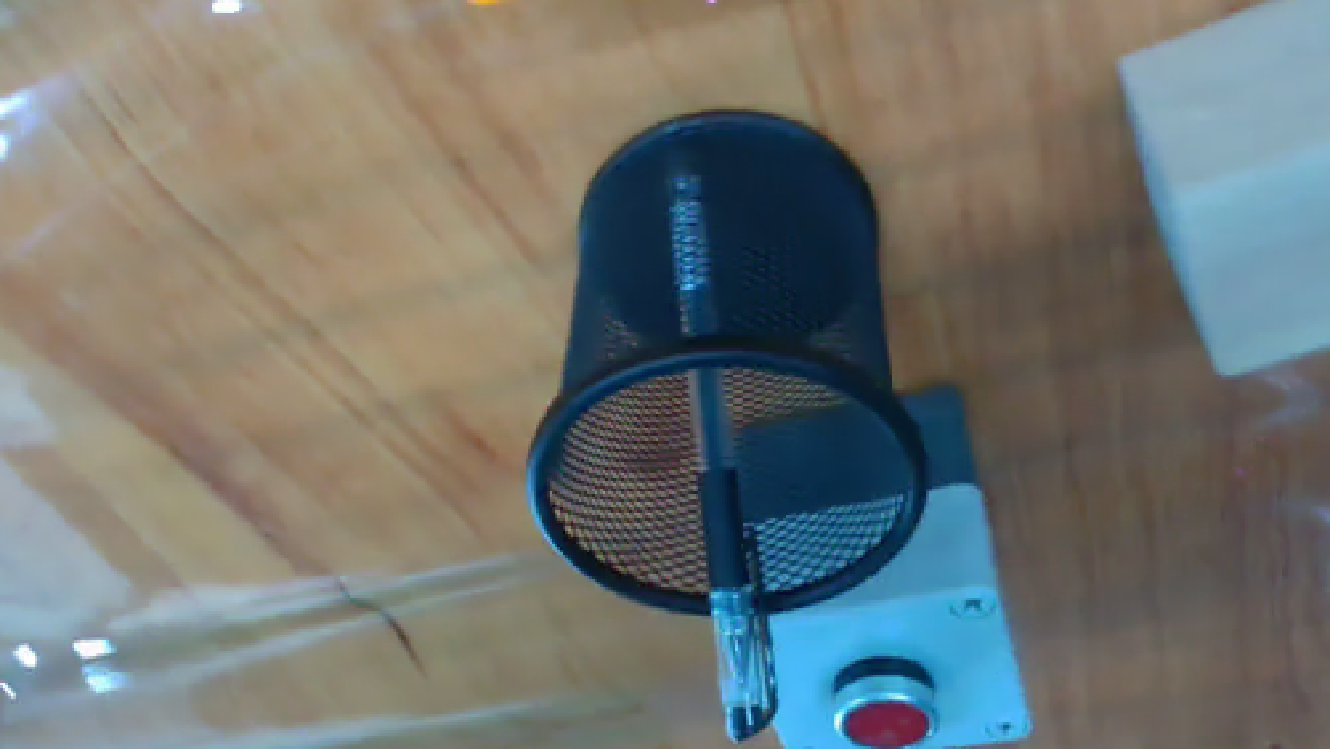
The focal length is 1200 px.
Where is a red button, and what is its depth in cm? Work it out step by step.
Pixel: (885, 726)
Opposite edges: (842, 726), (930, 726)
Size in the image = 930 - 842 = 88 px
Actual size ≈ 2.5 cm
Depth = focal length × actual size / size in the image = 1200 × 2.5 / 88 = 34.1 cm
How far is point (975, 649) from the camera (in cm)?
33.9
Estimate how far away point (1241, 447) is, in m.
0.397
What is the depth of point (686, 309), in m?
0.272
